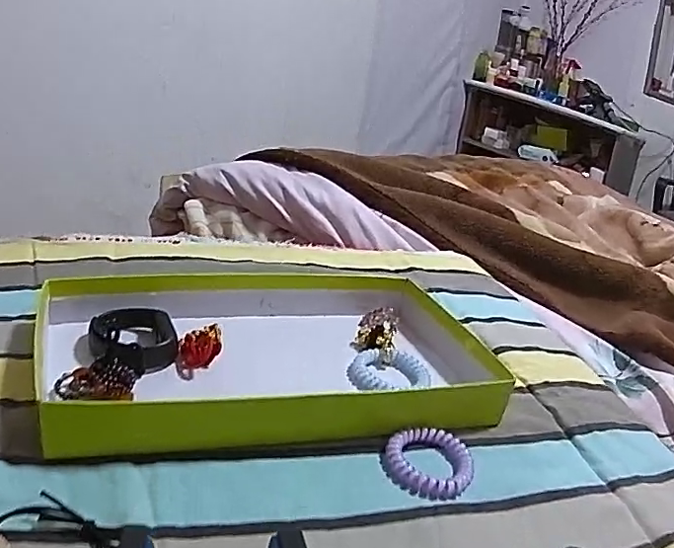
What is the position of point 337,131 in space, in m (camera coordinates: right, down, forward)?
(0.016, -0.478, 2.010)

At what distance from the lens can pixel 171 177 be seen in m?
1.56

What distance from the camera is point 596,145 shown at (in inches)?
93.65

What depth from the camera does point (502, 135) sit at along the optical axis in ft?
8.26

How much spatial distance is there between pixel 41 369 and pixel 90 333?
71 millimetres

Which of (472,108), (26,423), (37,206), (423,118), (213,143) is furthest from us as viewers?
(472,108)

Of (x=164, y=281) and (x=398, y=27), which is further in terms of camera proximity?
(x=398, y=27)

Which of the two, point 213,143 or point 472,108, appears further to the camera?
point 472,108

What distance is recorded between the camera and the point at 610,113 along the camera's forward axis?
7.184 feet

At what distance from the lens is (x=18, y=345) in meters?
0.34

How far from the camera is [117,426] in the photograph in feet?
0.87

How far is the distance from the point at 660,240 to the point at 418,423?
3.426 feet

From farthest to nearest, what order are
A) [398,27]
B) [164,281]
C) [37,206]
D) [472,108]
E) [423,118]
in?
[472,108], [423,118], [398,27], [37,206], [164,281]

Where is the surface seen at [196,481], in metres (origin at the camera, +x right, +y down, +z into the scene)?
(-0.065, 0.098, 0.270)

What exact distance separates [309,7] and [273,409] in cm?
167.1

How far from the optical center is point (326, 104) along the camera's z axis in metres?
1.92

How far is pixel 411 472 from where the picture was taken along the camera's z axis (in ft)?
0.98

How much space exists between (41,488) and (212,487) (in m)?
0.08

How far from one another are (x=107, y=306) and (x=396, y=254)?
0.32 meters

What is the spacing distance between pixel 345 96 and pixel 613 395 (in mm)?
1686

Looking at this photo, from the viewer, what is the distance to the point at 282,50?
1705mm

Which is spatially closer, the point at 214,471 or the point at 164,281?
the point at 214,471

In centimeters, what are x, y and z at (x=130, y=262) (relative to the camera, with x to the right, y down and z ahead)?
(-17.2, -1.3, 49.1)
